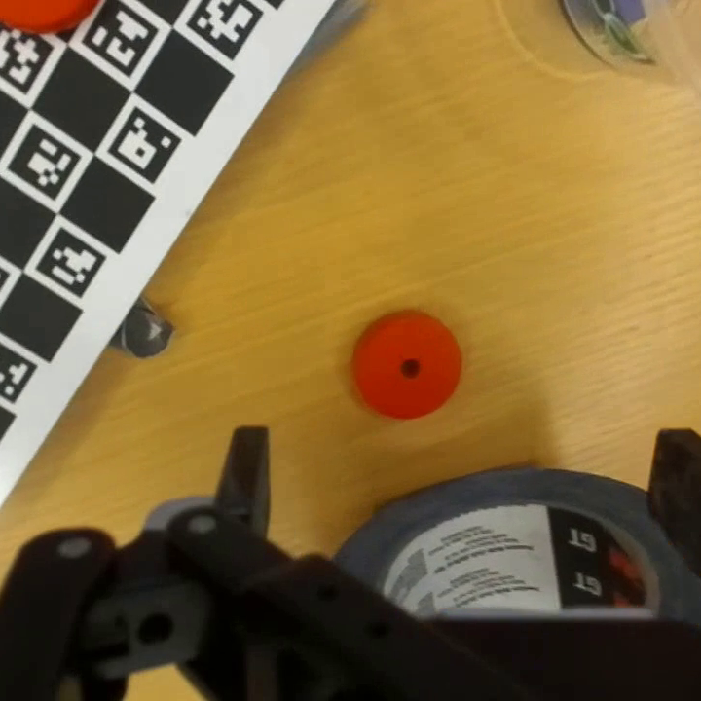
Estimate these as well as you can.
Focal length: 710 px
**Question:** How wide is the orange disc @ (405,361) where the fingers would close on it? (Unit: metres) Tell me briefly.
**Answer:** The orange disc @ (405,361) measures 0.036 metres across.

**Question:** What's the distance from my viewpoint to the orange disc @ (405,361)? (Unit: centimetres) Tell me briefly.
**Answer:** The orange disc @ (405,361) lies at roughly 24.4 centimetres from the camera.

